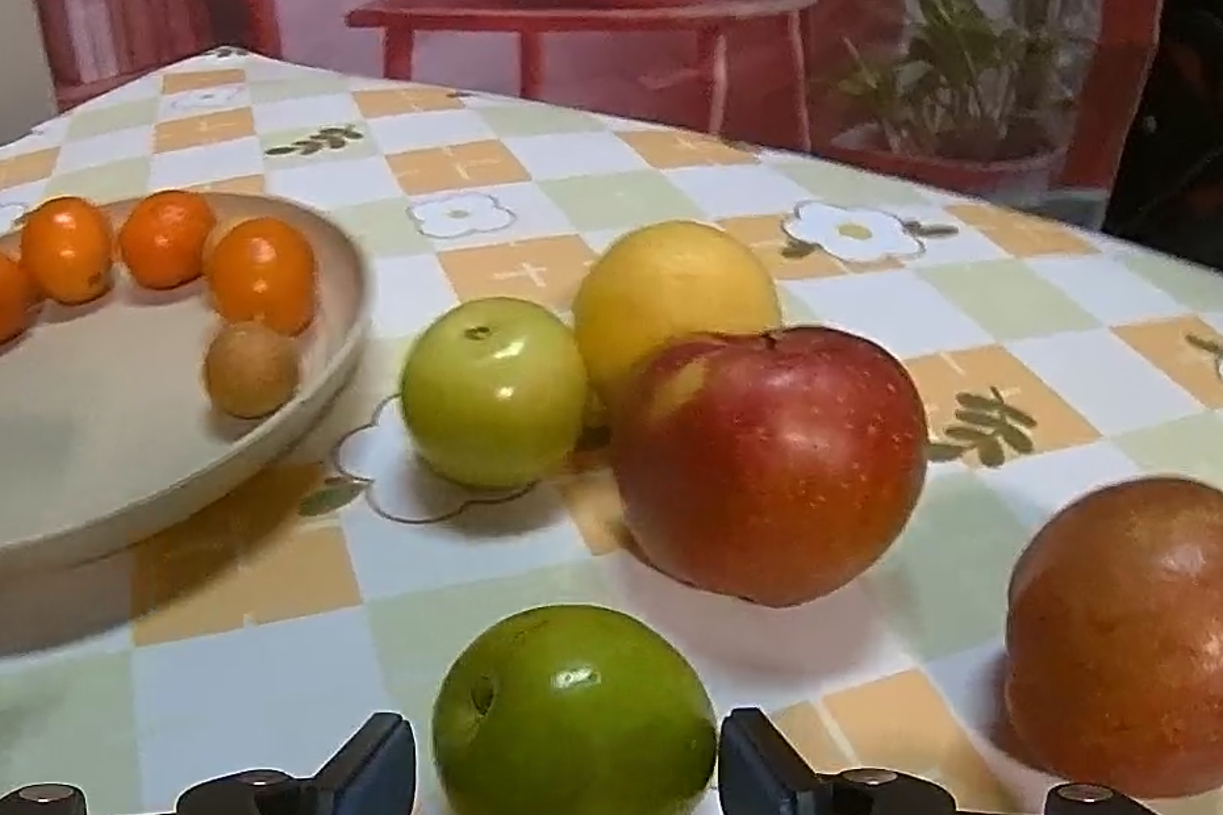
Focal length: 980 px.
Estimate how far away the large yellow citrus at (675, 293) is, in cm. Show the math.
Real size ≈ 5.0 cm
Endpoints: (578, 345), (753, 253)
Size in pixels = sqrt((753 - 578)^2 + (345 - 253)^2) = 198 px
Depth = focal length * real size / size in pixels = 980 * 5.0 / 198 = 24.7 cm
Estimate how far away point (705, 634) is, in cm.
21.4
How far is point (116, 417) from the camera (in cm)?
26.8
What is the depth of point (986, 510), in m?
0.244
